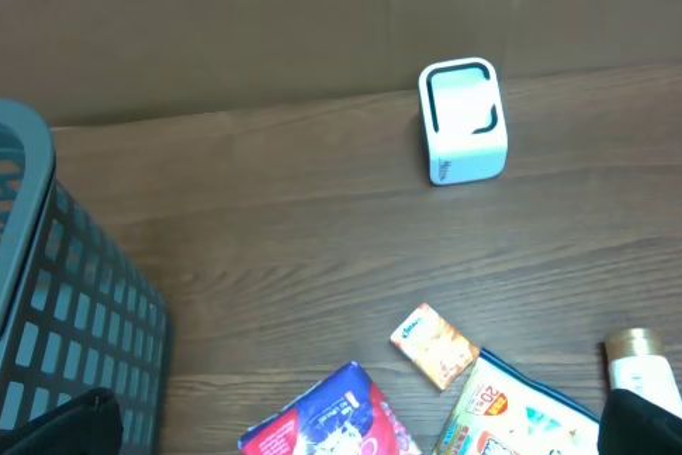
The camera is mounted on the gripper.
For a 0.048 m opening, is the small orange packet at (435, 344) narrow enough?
no
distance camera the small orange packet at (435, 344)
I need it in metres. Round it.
The camera is 0.46 m from the small orange packet at (435, 344).
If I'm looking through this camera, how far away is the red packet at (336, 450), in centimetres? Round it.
Approximately 40 cm.
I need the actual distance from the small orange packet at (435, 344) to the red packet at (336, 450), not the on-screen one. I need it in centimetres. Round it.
About 14 cm apart.
